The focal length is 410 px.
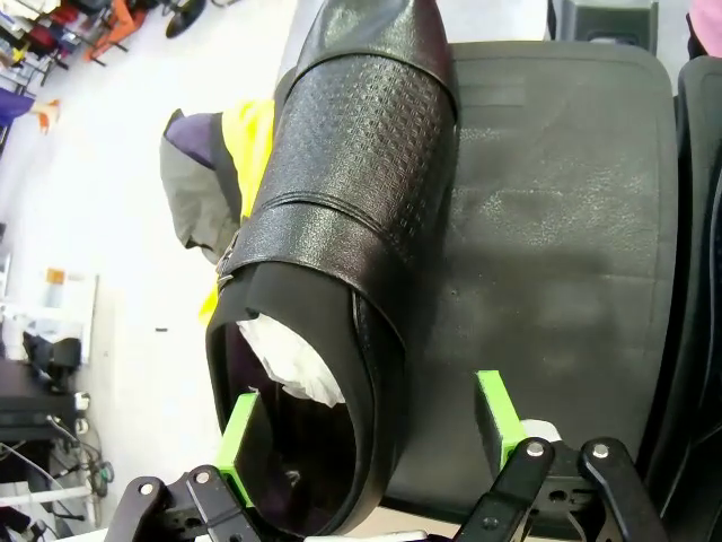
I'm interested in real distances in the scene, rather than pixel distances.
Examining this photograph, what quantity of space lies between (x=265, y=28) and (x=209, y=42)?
38.7cm

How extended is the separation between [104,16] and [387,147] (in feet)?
11.313

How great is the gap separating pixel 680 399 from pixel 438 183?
152 millimetres

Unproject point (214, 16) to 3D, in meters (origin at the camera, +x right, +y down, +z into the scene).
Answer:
(-0.829, -1.461, 1.866)

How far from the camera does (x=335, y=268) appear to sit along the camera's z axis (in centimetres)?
12.2

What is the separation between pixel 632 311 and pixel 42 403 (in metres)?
2.479

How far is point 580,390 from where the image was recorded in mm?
171

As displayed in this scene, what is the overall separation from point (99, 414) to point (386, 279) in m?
2.359

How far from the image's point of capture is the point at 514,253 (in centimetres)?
17.7

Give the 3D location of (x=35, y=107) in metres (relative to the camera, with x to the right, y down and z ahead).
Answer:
(-2.768, -1.434, 2.443)

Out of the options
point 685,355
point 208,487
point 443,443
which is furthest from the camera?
point 443,443

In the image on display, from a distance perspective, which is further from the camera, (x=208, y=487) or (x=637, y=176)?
(x=637, y=176)

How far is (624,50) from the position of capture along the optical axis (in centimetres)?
14.1

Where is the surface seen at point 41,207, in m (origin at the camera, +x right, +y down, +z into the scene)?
(-2.453, -0.537, 2.408)

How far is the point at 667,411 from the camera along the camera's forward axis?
0.499 ft

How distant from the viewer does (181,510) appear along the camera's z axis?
8.3 cm

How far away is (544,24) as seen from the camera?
1191 mm

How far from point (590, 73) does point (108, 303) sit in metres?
2.244

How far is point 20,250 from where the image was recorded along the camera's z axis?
2503 mm

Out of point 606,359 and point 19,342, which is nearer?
point 606,359

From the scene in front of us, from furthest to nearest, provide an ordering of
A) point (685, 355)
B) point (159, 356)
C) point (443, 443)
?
1. point (159, 356)
2. point (443, 443)
3. point (685, 355)

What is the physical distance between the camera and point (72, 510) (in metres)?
1.920

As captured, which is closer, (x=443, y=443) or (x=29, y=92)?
(x=443, y=443)
